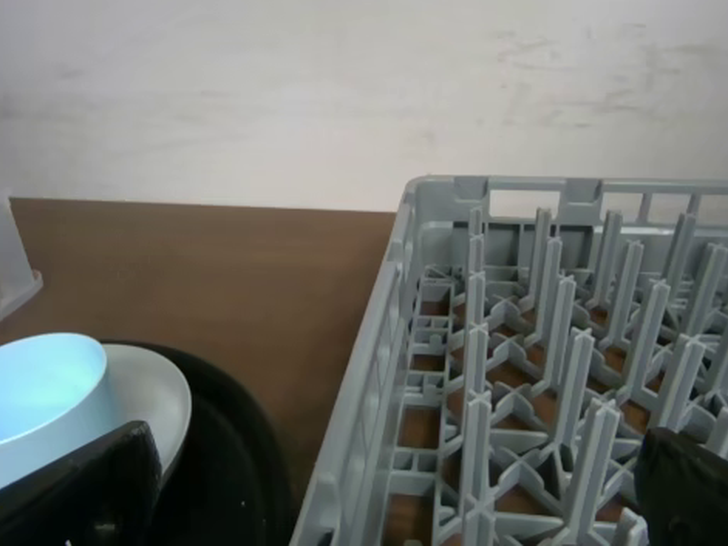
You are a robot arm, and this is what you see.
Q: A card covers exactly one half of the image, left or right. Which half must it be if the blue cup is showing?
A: right
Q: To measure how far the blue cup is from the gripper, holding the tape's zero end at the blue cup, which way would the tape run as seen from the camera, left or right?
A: right
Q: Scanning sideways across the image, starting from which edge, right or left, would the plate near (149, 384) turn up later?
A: right
